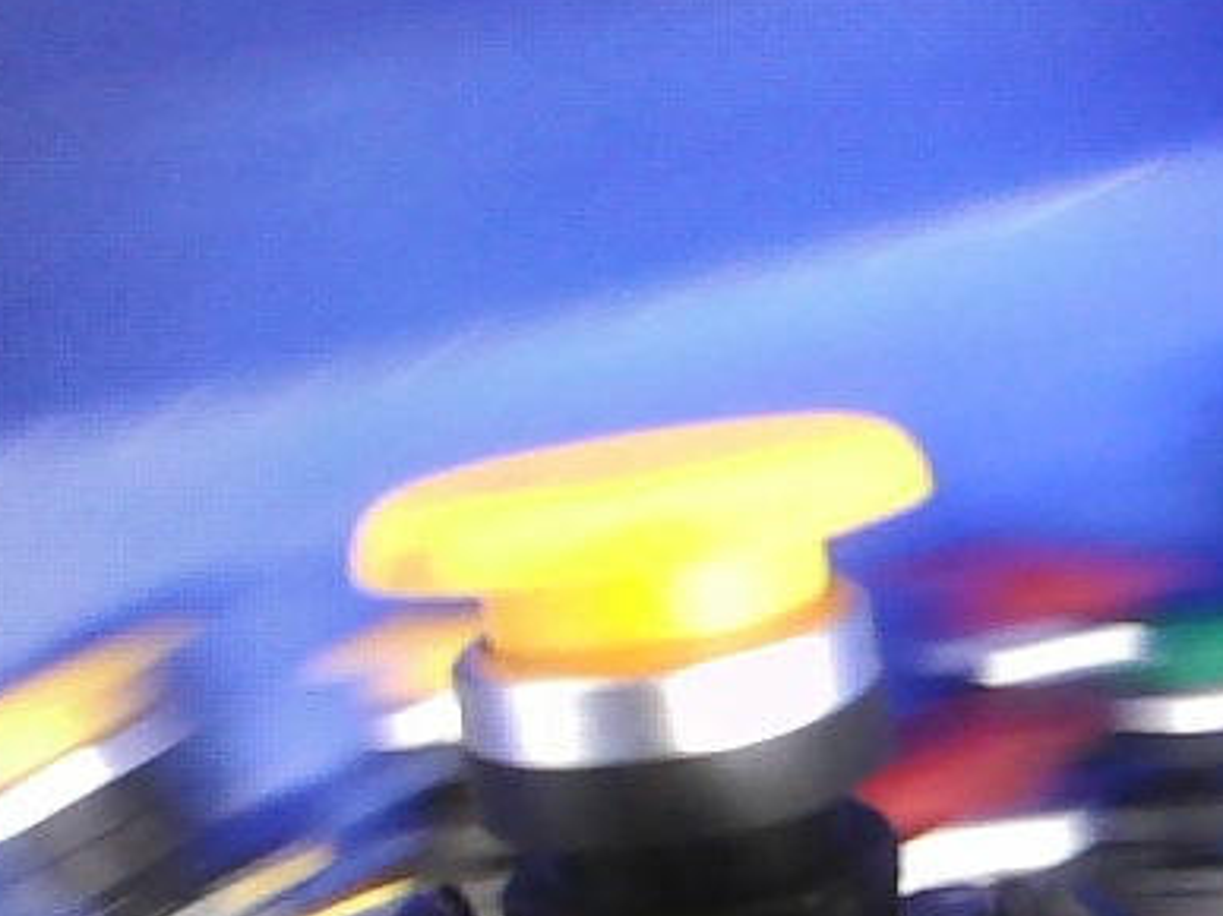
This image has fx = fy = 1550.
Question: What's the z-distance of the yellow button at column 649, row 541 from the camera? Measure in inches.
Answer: 4.0

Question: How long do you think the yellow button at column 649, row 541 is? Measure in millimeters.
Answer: 37

